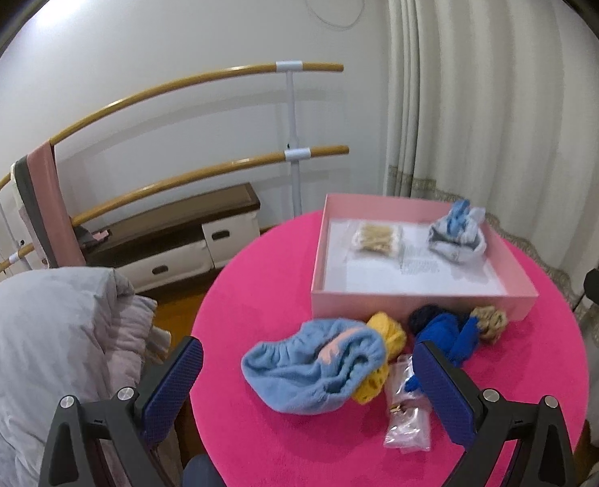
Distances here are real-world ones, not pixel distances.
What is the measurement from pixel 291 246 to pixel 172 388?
33.4 cm

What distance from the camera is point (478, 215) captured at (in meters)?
0.32

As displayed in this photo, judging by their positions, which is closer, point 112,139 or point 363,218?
point 363,218

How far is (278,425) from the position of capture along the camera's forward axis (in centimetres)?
18.1

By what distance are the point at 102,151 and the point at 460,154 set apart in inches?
76.95

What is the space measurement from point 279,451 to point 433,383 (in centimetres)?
15.9

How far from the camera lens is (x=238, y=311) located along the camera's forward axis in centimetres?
30.0

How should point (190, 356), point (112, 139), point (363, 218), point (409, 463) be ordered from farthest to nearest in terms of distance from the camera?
point (112, 139) > point (363, 218) > point (409, 463) > point (190, 356)

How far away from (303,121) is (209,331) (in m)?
1.45

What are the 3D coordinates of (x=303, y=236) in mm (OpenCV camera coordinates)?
(7, -12, 426)

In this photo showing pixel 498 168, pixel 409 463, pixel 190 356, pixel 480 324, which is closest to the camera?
pixel 190 356

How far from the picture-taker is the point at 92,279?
0.44m

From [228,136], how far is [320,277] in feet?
4.30

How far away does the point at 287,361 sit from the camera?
19.2 cm

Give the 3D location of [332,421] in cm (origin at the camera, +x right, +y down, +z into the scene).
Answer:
(2.8, 15.2, 18.1)

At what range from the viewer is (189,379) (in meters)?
0.09

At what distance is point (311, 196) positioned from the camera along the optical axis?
173.8 centimetres

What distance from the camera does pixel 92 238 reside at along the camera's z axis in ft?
3.65

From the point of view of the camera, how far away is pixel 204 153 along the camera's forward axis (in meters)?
1.35

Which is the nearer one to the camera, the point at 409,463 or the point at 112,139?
the point at 409,463

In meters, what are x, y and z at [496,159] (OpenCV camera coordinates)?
(0.877, -0.411, 0.858)

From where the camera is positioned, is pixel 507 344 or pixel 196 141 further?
pixel 196 141

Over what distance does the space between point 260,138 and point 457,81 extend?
112.0cm
